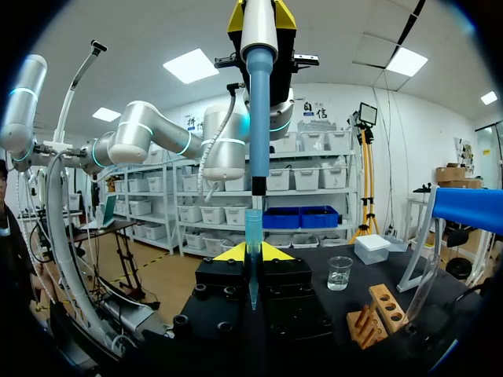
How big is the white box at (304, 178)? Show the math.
True size ≈ 25.4 cm
Edge pixels: (294, 179), (318, 178)
Size in pixels = √((318 - 294)² + (179 - 178)²) = 24 px
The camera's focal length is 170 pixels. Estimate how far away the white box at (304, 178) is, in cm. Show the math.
Distance = focal length × true size / size in pixels = 170 × 25.4 / 24 = 179.9 cm
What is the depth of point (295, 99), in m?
2.29
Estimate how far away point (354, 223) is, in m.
1.65
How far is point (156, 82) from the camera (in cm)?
190.1
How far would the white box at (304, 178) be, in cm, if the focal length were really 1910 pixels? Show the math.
Distance = focal length × true size / size in pixels = 1910 × 25.4 / 24 = 2021.4 cm
